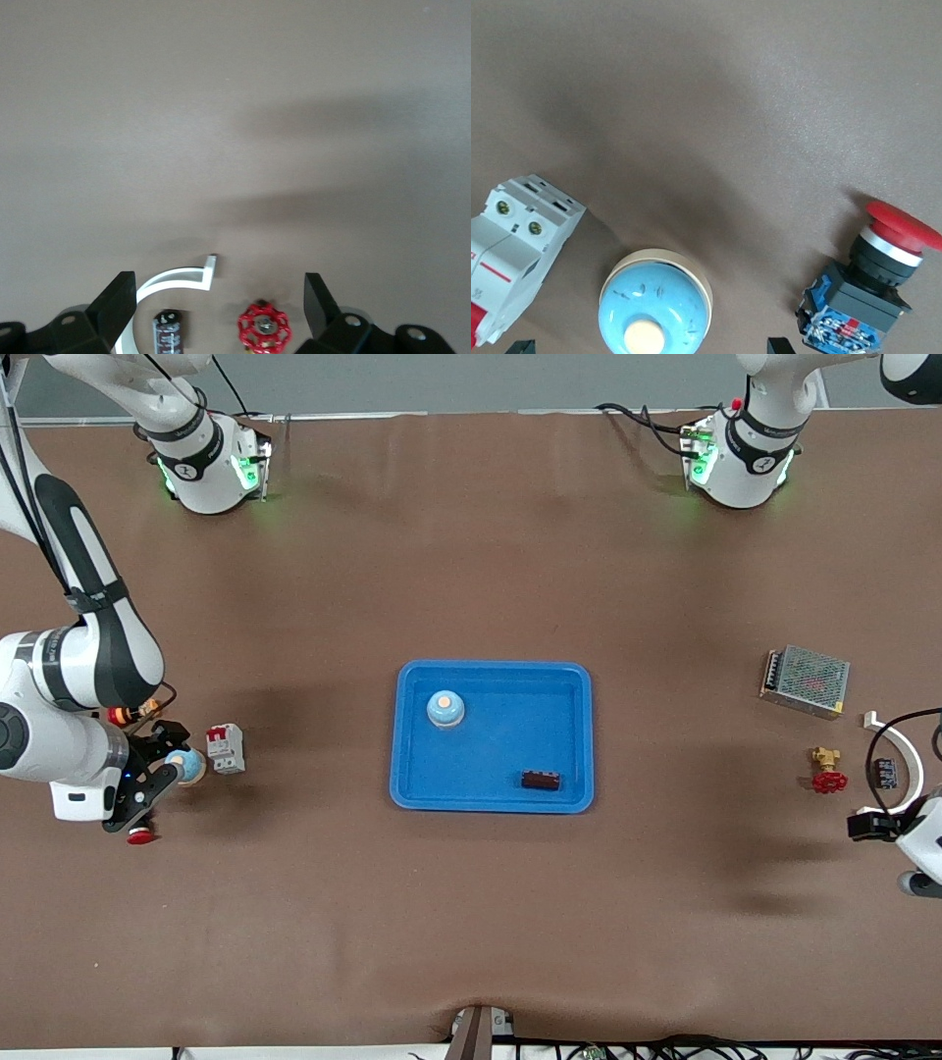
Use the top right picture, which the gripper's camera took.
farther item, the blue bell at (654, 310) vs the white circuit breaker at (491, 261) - The blue bell.
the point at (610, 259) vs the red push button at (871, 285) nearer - The red push button at (871, 285).
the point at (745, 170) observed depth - 21 cm.
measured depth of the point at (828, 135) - 20 cm.
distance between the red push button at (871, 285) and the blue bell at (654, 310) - 11 cm.
